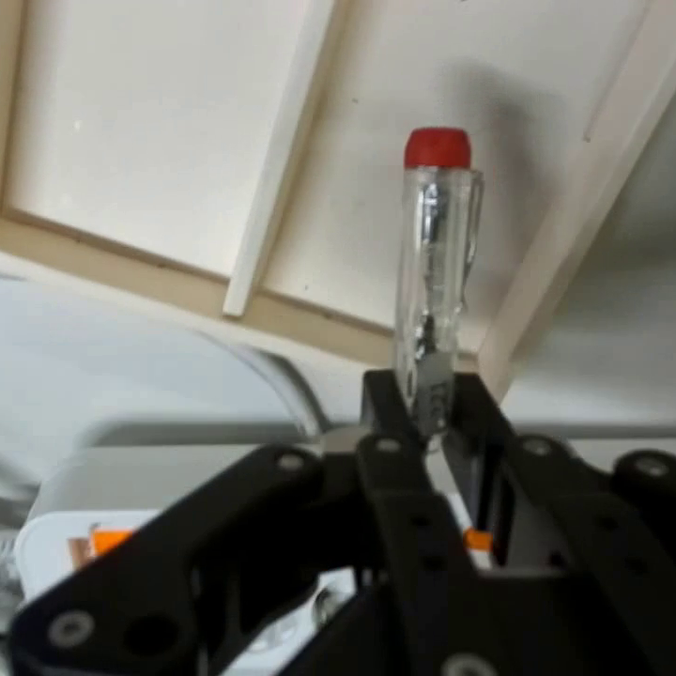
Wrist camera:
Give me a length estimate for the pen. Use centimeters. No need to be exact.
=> 7 cm.
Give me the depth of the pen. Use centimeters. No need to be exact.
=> 16 cm.
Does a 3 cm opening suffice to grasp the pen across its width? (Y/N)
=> Y.
